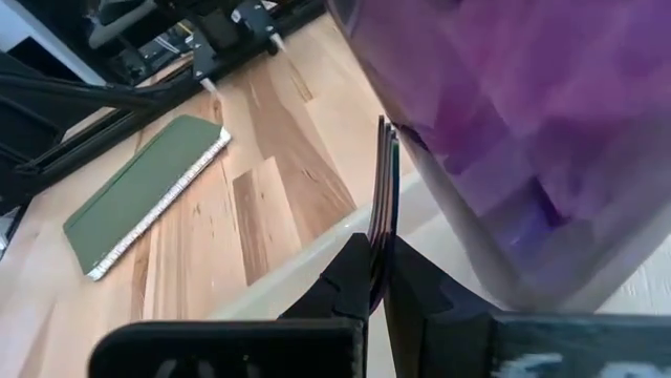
The actual distance between the spot at 43,218 and the spot at 87,95 is close to 16 cm.
The camera depth at the spot at 43,218 is 42 cm.
Comparing the spot at 353,160 and the spot at 87,95, the smaller distance from the camera belongs to the spot at 353,160.
In this image, the depth of the spot at 329,82 is roughly 34 cm.
Between the spot at 312,123 and the spot at 202,91, the one lying at greater depth is the spot at 202,91.
